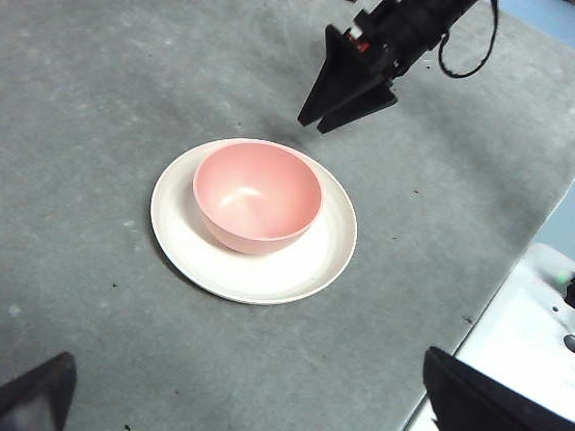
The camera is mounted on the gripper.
To get my fingers lined up with the white plate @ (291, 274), which way and how far do I move sideways (m)? A rough figure will do.

right by 0.04 m

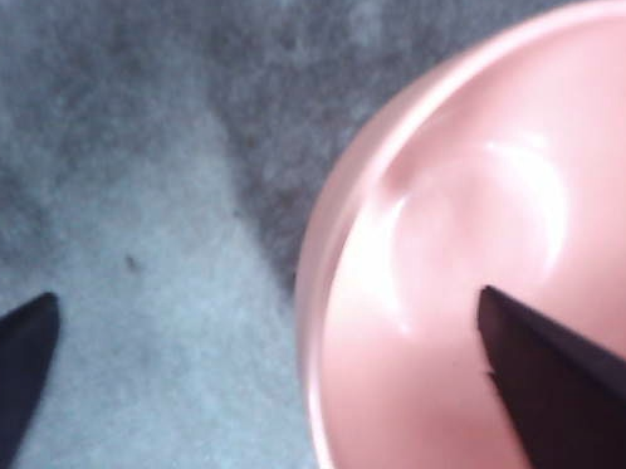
To get my fingers lined up with the bowl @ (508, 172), which way and how far do I move sideways (m)? A rough figure will do.

right by 0.06 m

